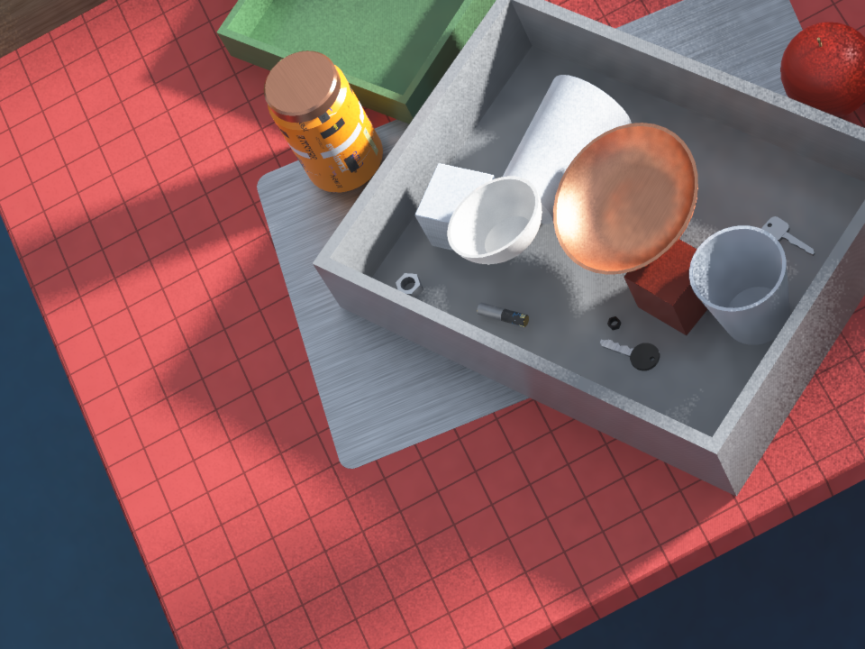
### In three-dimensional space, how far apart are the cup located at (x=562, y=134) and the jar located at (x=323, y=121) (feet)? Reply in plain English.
The cup located at (x=562, y=134) and the jar located at (x=323, y=121) sit about 0.7 feet from each other.

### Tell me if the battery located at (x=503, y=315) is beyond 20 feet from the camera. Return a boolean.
False

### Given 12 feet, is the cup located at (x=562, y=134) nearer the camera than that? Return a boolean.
True

